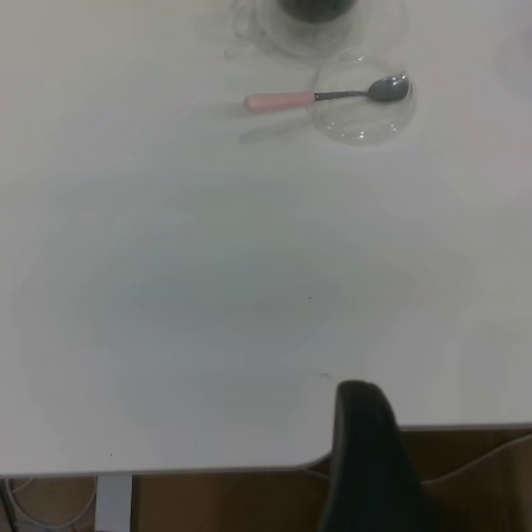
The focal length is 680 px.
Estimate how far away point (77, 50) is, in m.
0.600
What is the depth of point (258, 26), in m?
0.605
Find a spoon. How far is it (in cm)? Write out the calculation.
Location: (387, 89)
Edge pixels: (248, 109), (409, 85)
Size in pixels = sqrt((409 - 248)**2 + (109 - 85)**2) = 163 px
Real size ~ 13.4 cm
Depth = focal length * real size / size in pixels = 680 * 13.4 / 163 = 55.9 cm
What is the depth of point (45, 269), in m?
0.515
